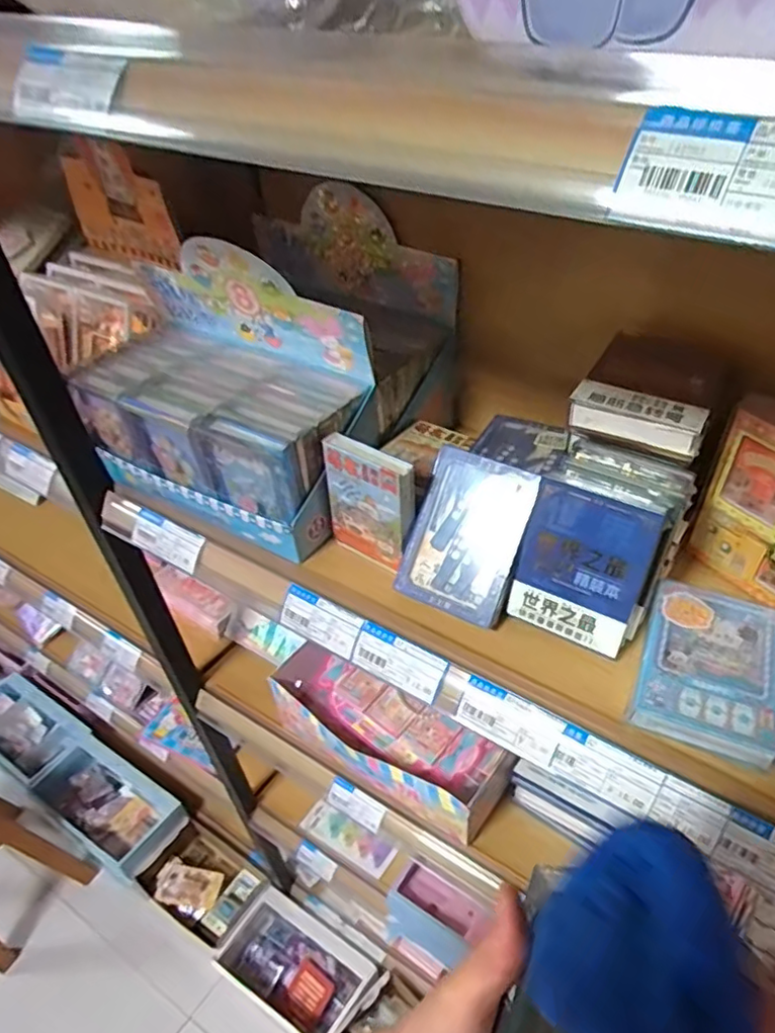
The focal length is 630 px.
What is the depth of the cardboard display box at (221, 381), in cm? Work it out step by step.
Edges: (67, 381), (326, 499)
Physical size ≈ 25.7 cm
Size in pixels = √((326 - 67)² + (499 - 381)²) = 285 px
Distance from the camera = focal length · physical size / size in pixels = 630 · 25.7 / 285 = 56.8 cm
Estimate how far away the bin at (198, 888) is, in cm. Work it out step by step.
Edges: (165, 849), (243, 911)
Physical size ≈ 22.9 cm
Size in pixels = √((243 - 165)² + (911 - 849)²) = 100 px
Distance from the camera = focal length · physical size / size in pixels = 630 · 22.9 / 100 = 144.3 cm
